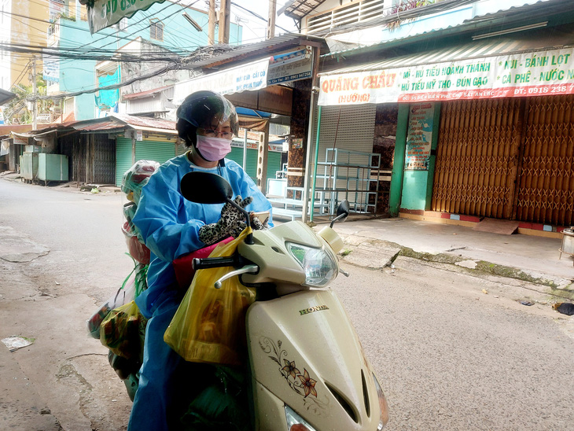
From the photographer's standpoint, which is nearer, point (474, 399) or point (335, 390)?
point (335, 390)

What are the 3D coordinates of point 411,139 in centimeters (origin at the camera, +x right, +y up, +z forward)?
(267, 162, 849)

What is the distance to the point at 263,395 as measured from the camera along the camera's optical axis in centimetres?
106

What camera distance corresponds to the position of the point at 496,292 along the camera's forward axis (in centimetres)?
430

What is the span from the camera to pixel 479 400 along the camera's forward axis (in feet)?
7.27

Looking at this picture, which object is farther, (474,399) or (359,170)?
(359,170)

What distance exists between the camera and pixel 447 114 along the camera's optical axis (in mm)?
8055

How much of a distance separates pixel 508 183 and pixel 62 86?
105ft

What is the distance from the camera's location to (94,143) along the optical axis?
19.7 meters

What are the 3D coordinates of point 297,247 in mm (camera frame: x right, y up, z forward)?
(32, -96, 1195)

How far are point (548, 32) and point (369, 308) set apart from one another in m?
5.28

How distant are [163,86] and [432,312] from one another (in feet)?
65.6

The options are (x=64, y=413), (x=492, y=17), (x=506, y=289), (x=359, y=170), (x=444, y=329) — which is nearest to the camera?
(x=64, y=413)

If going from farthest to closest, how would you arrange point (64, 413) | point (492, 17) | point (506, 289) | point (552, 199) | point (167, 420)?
1. point (552, 199)
2. point (492, 17)
3. point (506, 289)
4. point (64, 413)
5. point (167, 420)

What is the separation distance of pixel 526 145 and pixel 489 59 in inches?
117

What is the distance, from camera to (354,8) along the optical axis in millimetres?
11906

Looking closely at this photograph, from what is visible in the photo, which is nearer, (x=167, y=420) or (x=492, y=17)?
(x=167, y=420)

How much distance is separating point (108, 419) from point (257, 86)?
6.25 meters

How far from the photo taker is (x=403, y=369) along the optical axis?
2543 mm

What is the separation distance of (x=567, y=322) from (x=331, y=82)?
4.70m

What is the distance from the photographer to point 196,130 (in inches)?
67.1

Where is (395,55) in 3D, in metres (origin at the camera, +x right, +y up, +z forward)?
(2.19, 3.22, 7.98)

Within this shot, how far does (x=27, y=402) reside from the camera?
2.05 meters
